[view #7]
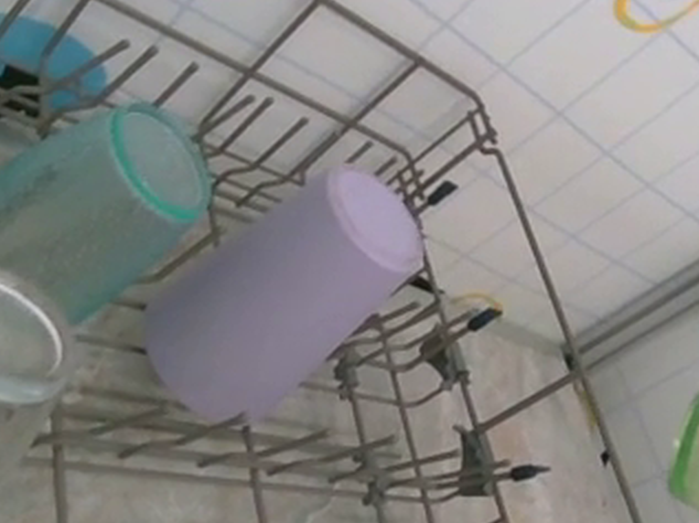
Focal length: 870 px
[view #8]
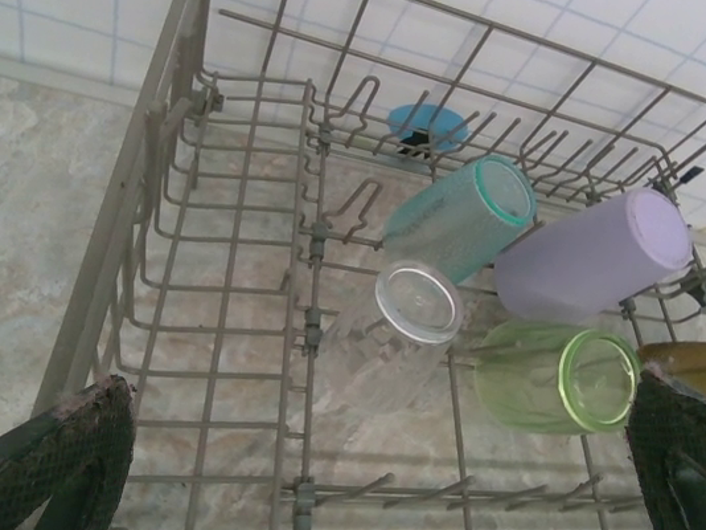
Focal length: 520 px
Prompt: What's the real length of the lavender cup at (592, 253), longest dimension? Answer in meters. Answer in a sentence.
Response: The estimate for the length of the lavender cup at (592, 253) is 0.144 m.

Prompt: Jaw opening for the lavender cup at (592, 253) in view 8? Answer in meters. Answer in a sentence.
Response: The span of the lavender cup at (592, 253) in view 8 from edge to edge is 0.073 m.

